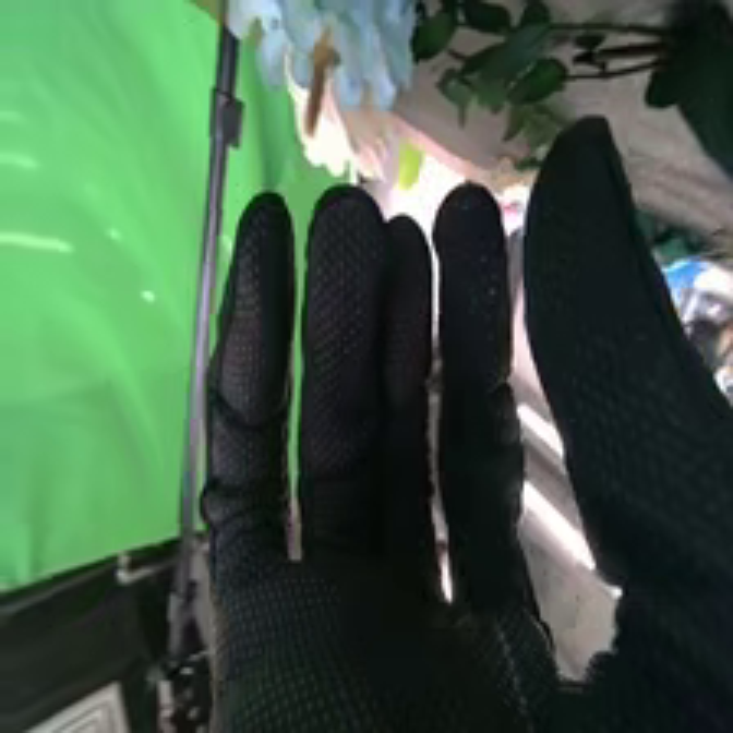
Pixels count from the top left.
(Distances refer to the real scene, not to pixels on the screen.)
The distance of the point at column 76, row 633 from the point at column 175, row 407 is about 140 centimetres.
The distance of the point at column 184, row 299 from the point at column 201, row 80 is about 41 centimetres.
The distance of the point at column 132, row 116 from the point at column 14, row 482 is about 67 centimetres.
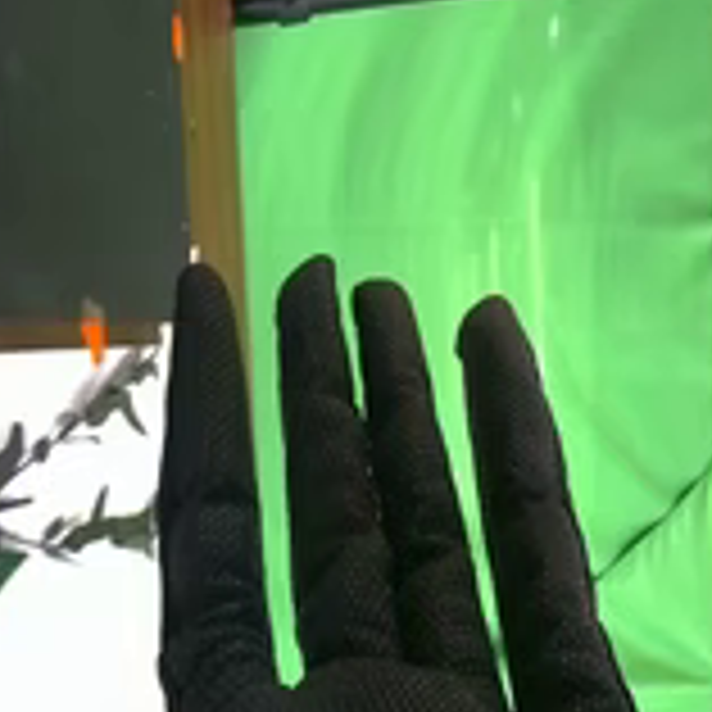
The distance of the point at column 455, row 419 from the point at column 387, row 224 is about 33 centimetres.
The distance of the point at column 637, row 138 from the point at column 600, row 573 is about 65 centimetres.
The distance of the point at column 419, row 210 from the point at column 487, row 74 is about 27 centimetres.
